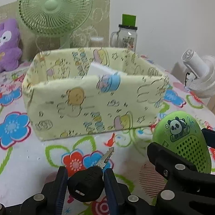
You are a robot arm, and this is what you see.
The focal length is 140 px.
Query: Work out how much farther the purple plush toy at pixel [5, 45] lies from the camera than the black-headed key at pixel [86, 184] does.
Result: 279 millimetres
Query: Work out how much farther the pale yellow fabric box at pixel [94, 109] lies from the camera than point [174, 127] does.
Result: 52 millimetres
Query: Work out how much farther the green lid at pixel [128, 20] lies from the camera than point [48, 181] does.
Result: 302 millimetres
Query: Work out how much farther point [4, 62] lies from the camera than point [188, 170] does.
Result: 331 millimetres
